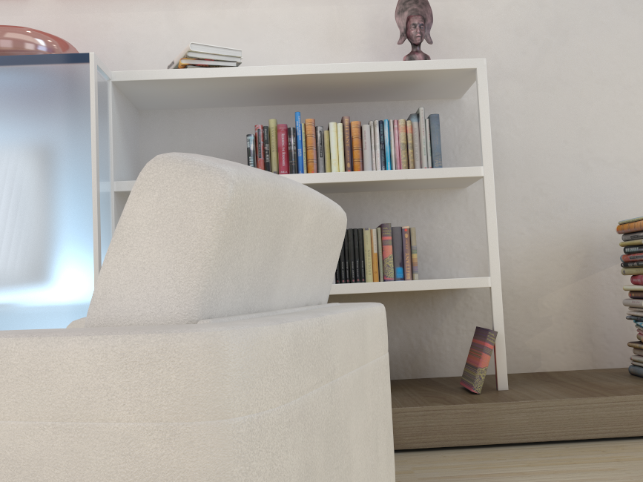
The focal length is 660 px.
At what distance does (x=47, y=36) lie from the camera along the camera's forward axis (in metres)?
2.70

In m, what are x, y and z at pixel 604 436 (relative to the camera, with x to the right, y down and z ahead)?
(1.05, 0.73, 2.44)

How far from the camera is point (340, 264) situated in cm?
277

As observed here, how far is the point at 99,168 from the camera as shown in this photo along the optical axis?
8.27 feet

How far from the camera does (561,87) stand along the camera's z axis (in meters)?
3.26

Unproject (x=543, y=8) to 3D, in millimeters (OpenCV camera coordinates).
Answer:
(1116, -1166, 3287)

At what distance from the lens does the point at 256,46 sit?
323 centimetres

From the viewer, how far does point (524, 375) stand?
3071 mm

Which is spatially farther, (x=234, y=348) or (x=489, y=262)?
(x=489, y=262)

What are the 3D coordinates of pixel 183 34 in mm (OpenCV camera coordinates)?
(-678, -1015, 3228)

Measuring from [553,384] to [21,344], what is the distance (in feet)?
7.87

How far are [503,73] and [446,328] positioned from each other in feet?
4.25

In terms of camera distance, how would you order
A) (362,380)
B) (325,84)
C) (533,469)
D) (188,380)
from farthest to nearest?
(325,84)
(533,469)
(362,380)
(188,380)

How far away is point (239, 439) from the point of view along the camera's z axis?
82 centimetres

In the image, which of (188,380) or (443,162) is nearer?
(188,380)

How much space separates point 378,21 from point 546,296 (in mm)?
1581

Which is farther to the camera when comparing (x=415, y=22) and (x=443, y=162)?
(x=443, y=162)

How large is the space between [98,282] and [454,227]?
2396 mm

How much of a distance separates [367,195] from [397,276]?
57 cm

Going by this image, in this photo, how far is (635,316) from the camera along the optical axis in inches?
115

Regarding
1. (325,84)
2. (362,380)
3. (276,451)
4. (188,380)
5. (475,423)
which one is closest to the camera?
(188,380)

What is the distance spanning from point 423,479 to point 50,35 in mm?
2257

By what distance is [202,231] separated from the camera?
957mm
